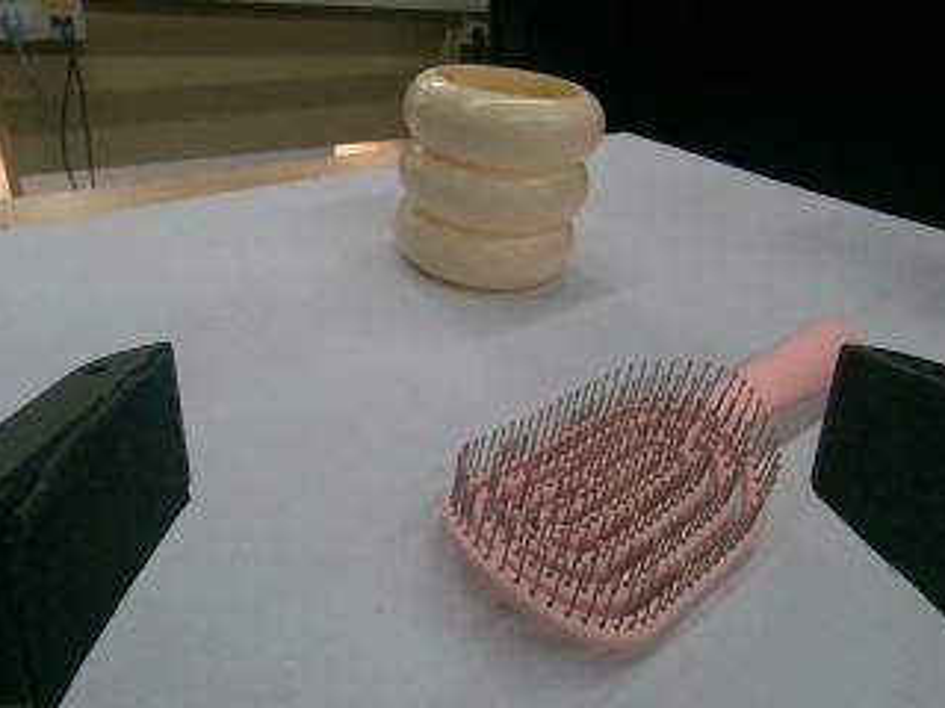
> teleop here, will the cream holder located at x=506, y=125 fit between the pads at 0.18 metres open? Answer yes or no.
Yes
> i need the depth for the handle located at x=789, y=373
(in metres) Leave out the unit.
0.263
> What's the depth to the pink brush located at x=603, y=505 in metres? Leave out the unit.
0.203
